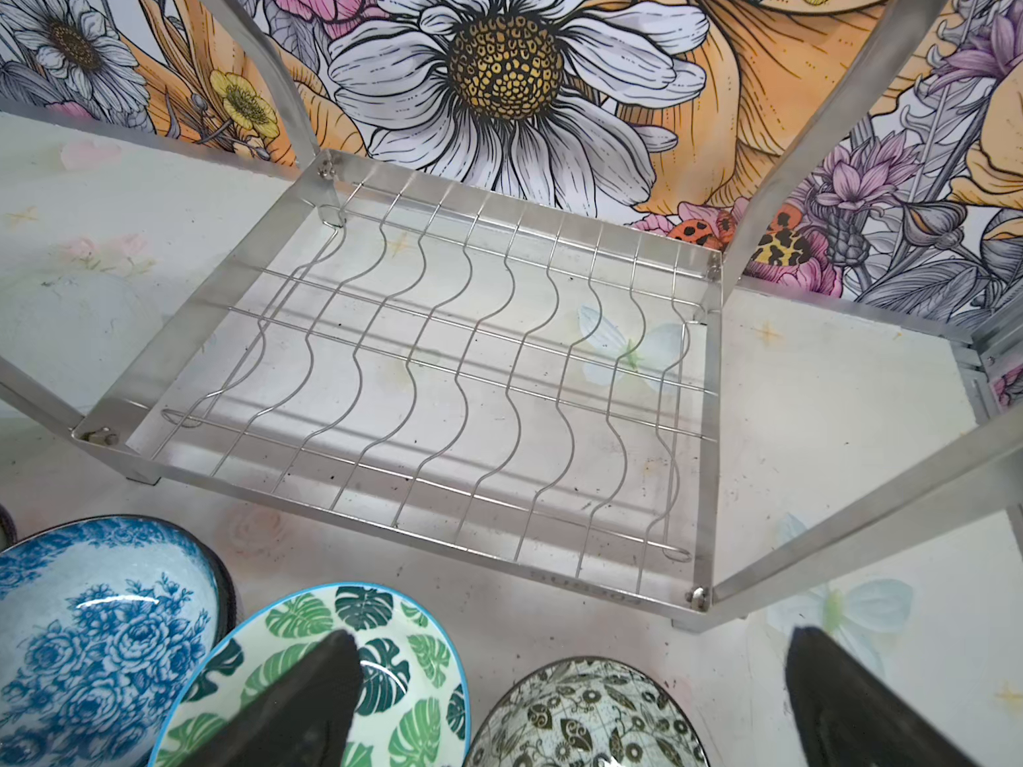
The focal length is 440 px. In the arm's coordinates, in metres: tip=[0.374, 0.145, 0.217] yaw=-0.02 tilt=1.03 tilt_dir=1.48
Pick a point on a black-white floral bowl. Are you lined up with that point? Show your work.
Black-white floral bowl: pixel (588, 716)
Going straight down, the gripper lands at: (538, 678)
Offset right in the picture ≈ 0.029 m
Offset up in the picture ≈ -0.015 m
Picture right, in the arm's axes = (cos(yaw), sin(yaw)) = (cos(-0.02), sin(-0.02)) = (1.000, -0.020)
Picture up, in the arm's axes = (-sin(yaw), cos(yaw)) = (0.020, 1.000)
Move = offset right * picture right + offset up * picture up = 0.029 * (1.000, -0.020) + (-0.015) * (0.020, 1.000) = (0.029, -0.016) m
Target = tip + move = (0.374, 0.145) + (0.029, -0.016) = (0.403, 0.129) m
Distance to move = sqrt(0.029^2 + (-0.016)^2) = 0.033 m
Lined up (within 0.02 m)? 0.033 >= 0.02, so no
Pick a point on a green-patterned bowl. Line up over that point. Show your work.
Green-patterned bowl: pixel (412, 716)
Going straight down, the gripper lands at: (538, 678)
Offset right in the picture ≈ -0.063 m
Offset up in the picture ≈ -0.014 m
Picture right, in the arm's axes = (cos(yaw), sin(yaw)) = (cos(-0.02), sin(-0.02)) = (1.000, -0.020)
Picture up, in the arm's axes = (-sin(yaw), cos(yaw)) = (0.020, 1.000)
Move = offset right * picture right + offset up * picture up = -0.063 * (1.000, -0.020) + (-0.014) * (0.020, 1.000) = (-0.063, -0.013) m
Target = tip + move = (0.374, 0.145) + (-0.063, -0.013) = (0.311, 0.132) m
Distance to move = sqrt((-0.063)^2 + (-0.013)^2) = 0.064 m
Lined up already (within 0.02 m)? 0.064 >= 0.02, so no
